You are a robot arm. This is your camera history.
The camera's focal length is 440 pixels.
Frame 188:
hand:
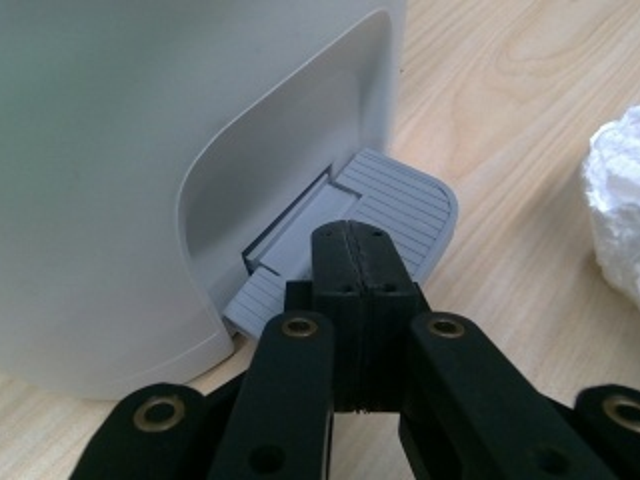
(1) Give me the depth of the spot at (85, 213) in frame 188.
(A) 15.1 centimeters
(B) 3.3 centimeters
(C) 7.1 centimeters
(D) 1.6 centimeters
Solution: C
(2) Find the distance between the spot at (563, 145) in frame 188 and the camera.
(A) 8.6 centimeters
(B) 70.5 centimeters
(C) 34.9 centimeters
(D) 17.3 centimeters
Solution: D
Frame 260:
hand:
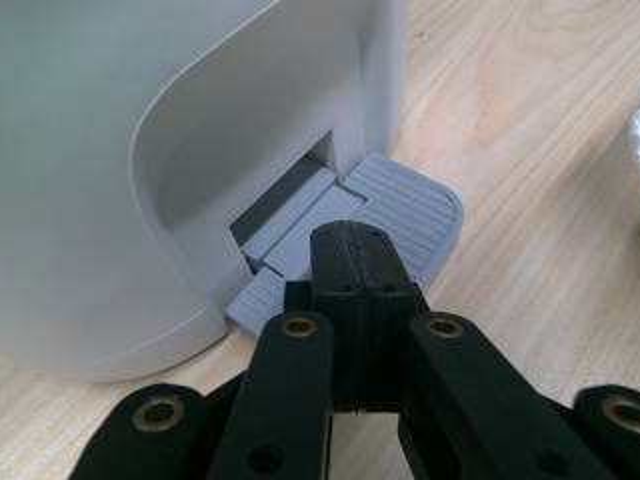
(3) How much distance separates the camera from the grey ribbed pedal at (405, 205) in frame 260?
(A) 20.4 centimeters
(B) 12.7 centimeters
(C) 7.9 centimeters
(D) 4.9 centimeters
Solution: B
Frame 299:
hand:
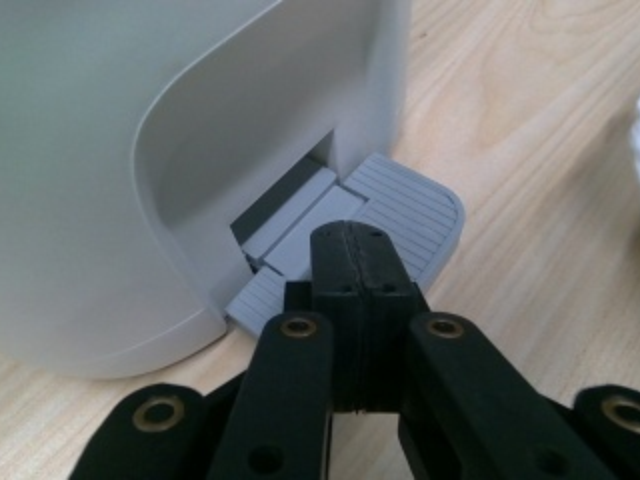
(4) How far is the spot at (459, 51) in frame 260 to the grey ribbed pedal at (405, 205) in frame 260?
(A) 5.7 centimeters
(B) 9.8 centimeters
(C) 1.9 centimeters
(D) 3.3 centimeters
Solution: B
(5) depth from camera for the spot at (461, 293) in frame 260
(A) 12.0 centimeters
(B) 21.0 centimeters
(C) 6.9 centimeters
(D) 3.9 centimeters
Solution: A
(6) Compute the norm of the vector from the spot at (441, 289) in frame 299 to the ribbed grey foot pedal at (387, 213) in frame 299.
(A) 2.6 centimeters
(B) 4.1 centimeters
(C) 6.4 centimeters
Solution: A
